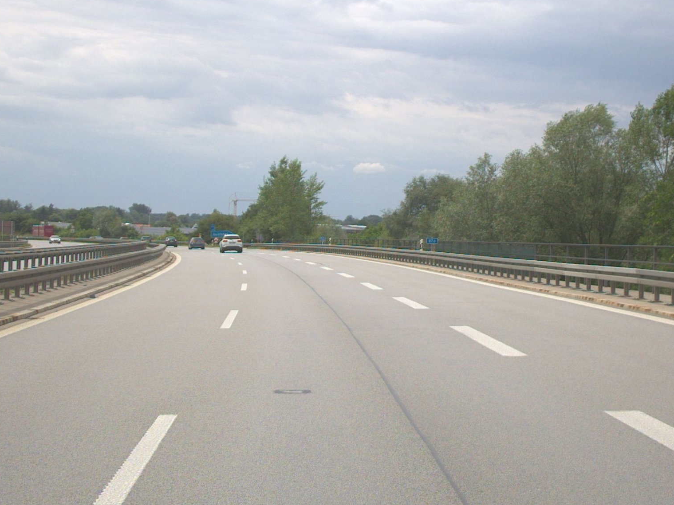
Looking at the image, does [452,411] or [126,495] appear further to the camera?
[452,411]

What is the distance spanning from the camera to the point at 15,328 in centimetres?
2411

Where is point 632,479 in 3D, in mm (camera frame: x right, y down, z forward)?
(1777, 1358, 9125)

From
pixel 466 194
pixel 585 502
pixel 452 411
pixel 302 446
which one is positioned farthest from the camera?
pixel 466 194

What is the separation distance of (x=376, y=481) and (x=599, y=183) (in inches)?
2682

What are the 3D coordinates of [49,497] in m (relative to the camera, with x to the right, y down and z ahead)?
(-1.63, 1.38, 8.61)

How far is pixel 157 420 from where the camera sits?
479 inches

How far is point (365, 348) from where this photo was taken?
19.6m

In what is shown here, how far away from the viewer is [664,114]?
7670 cm

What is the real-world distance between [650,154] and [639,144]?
1504 millimetres

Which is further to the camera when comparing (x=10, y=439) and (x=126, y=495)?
(x=10, y=439)

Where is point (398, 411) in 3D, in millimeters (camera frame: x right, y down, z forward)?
(515, 1324, 12728)

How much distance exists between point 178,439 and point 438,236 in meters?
62.1

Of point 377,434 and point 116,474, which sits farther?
point 377,434

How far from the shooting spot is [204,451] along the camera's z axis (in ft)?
34.0

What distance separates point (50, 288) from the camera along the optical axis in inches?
1383

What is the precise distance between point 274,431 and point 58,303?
2015 cm

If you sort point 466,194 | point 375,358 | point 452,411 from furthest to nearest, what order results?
point 466,194 → point 375,358 → point 452,411

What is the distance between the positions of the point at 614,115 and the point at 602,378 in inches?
2561

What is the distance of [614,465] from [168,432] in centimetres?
348

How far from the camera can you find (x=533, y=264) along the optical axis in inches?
1790

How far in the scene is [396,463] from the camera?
389 inches

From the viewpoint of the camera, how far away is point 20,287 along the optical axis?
104ft
